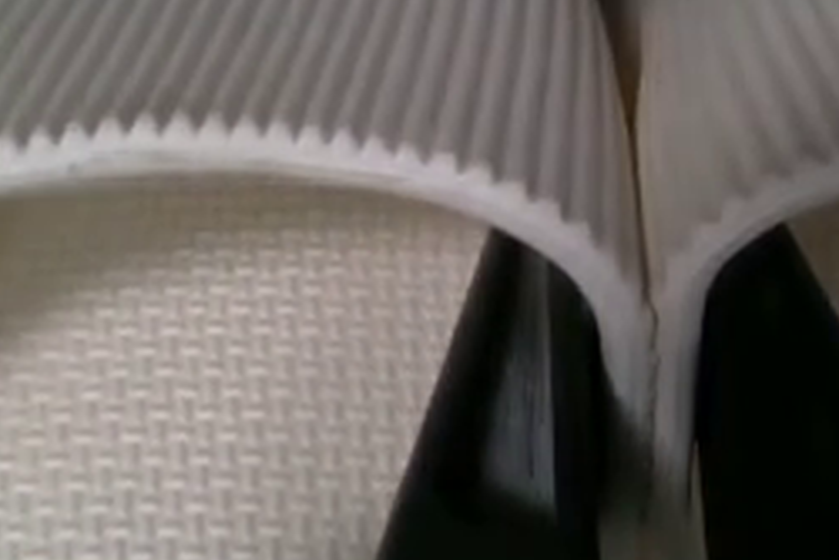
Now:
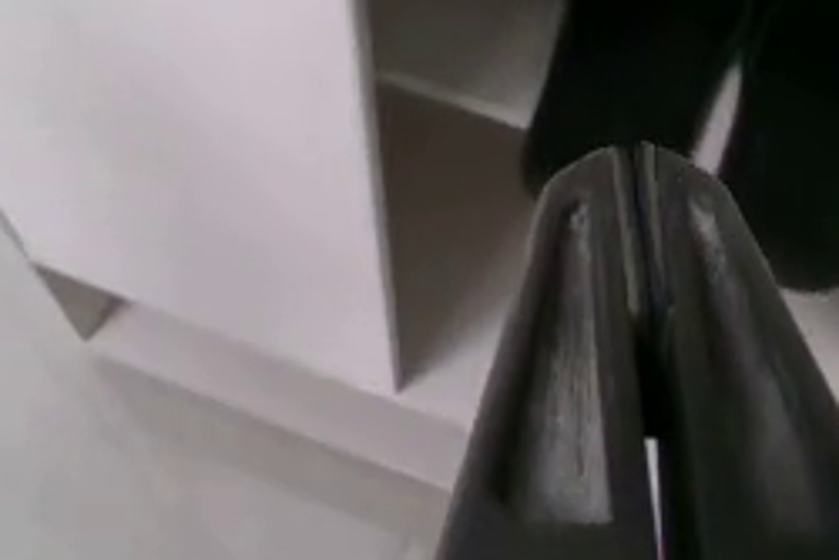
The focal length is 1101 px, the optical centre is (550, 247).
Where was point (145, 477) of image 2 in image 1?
out of view
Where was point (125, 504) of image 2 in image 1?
out of view
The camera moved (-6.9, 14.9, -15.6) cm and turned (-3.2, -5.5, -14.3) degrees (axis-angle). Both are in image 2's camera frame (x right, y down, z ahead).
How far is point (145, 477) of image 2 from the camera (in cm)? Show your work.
Match in image 1: out of view, so can't triangulate
Estimated depth ≈ 82.8 cm
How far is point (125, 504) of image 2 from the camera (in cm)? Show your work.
Match in image 1: out of view, so can't triangulate
Estimated depth ≈ 82.3 cm
